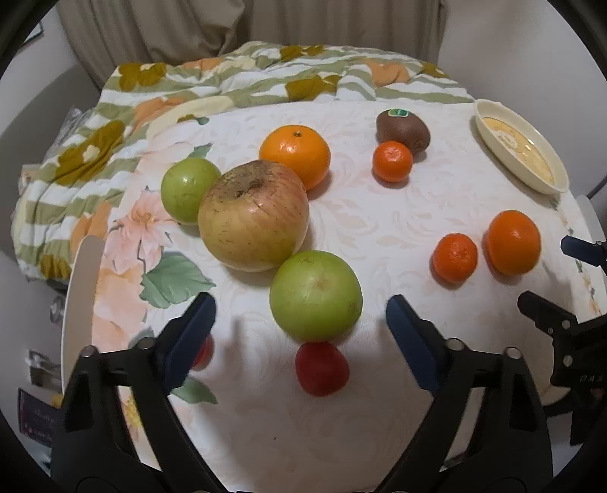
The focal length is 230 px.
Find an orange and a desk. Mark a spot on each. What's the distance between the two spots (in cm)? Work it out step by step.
Orange: pixel (295, 154), depth ≈ 16.5 cm
Desk: pixel (379, 228), depth ≈ 17.7 cm
Difference in the image plane ≈ 8.5 cm
Depth difference = 17.7 - 16.5 = 1.2 cm
Distance = sqrt(difference in the image plane^2 + depth difference^2) = sqrt(8.5^2 + 1.2^2) = 8.6 cm
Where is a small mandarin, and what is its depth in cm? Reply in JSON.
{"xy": [392, 161], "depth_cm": 18.1}
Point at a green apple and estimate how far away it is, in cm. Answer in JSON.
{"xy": [316, 295], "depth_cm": 10.6}
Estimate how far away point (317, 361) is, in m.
0.112
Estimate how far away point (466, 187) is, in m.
0.196
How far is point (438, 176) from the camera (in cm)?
20.5
